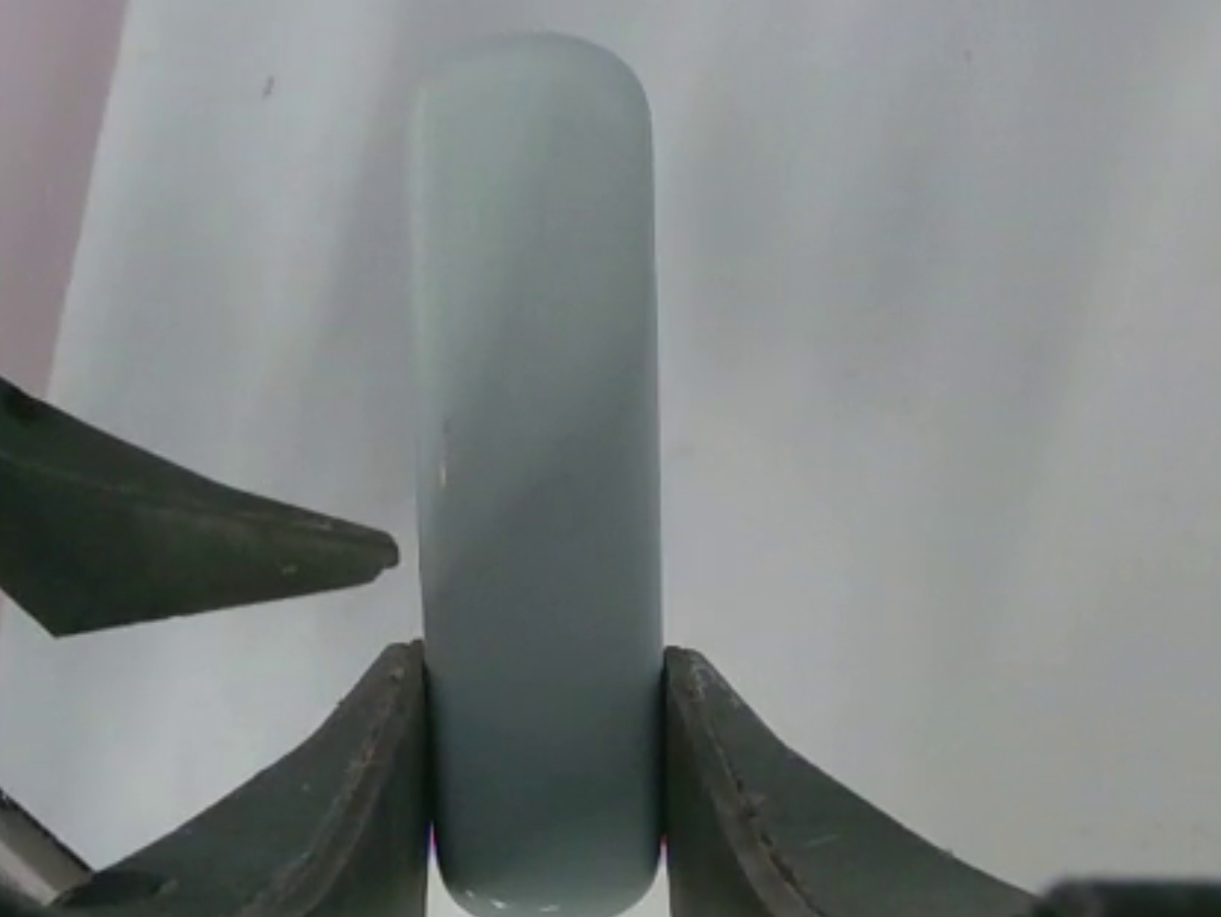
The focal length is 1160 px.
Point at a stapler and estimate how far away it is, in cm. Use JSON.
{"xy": [541, 423], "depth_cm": 13.0}
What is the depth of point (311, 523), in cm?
24.6
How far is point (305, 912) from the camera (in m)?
0.07
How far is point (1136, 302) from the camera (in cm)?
26.1
